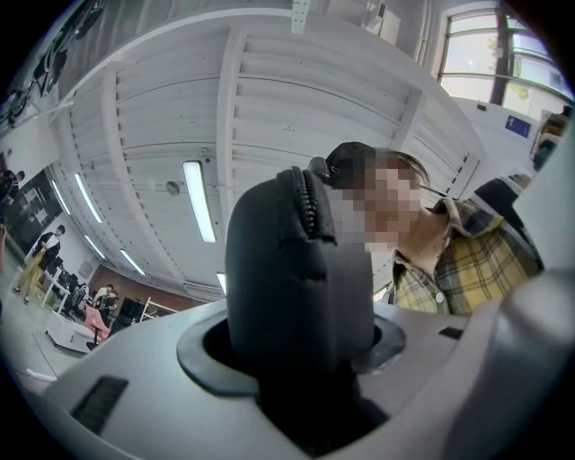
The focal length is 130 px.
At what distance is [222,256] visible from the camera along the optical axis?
2839 millimetres

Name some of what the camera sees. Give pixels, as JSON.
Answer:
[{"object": "zip teeth", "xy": [310, 202]}]
